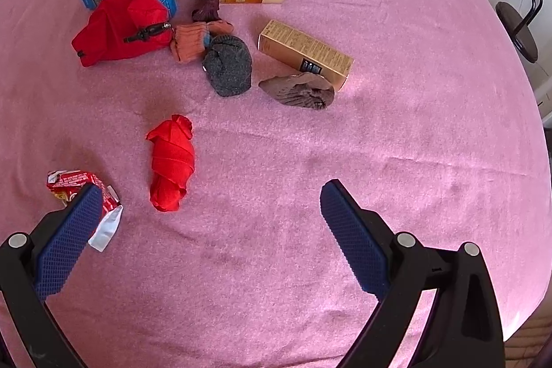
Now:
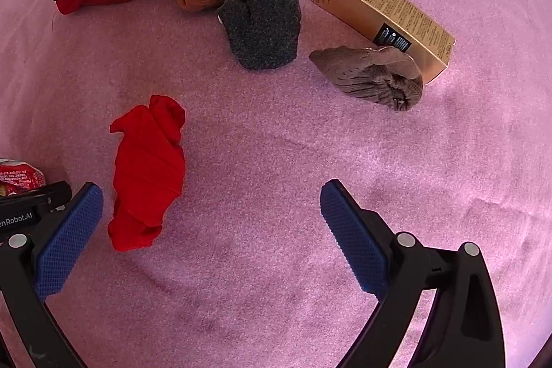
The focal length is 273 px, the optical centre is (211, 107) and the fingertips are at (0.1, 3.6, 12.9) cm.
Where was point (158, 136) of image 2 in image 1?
[182, 137]
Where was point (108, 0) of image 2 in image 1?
[121, 56]
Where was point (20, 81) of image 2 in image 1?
[53, 118]
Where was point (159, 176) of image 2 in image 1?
[185, 161]
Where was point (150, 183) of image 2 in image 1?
[179, 163]
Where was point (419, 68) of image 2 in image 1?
[329, 82]
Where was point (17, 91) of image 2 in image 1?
[51, 125]
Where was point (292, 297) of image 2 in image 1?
[273, 228]
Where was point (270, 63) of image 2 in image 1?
[236, 92]
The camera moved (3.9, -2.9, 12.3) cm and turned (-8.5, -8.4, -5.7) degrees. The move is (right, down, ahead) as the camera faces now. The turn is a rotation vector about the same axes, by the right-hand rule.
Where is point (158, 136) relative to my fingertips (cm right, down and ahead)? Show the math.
In image 1: (182, 137)
Lens distortion: small
Without the rotation = (182, 137) rotated by (8.5, 8.4, 5.7) degrees = (221, 95)
Parallax in x = 221 − 158 = 63 px
Pixels from centre = 221 − 211 = 10 px
Depth = (focal length × move right − pixels from centre × move ahead) ÷ parallax = (273 × 3.9 − 10 × 12.3) ÷ 63 = (1064.7 − 123) ÷ 63 = 941.7 ÷ 63 = 14.9 cm
Right of the camera = (x − centre x) × depth ÷ focal length = (158 − 211) × 14.9 ÷ 273 = -2.9 cm
Down from the camera = (y − centre y) × depth ÷ focal length = (136 − 107) × 14.9 ÷ 273 = 1.6 cm
Offset = (right, down, depth) − fingertips = (-2.9, 1.6, 14.9) − (0.1, 3.6, 12.9) = (-3.0, -2.0, 2.0) cm
Between the fingers? no
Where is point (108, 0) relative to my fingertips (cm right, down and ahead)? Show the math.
In image 1: (121, 56)
Lens distortion: too large to triangulate
Estimated depth ≈ 23.7 cm
Right of the camera ≈ -10.0 cm
Down from the camera ≈ -10.3 cm
Offset = (right, down, depth) − fingertips = (-10.0, -10.3, 23.7) − (0.1, 3.6, 12.9) = (-10.1, -13.9, 10.8) cm
Between the fingers? no
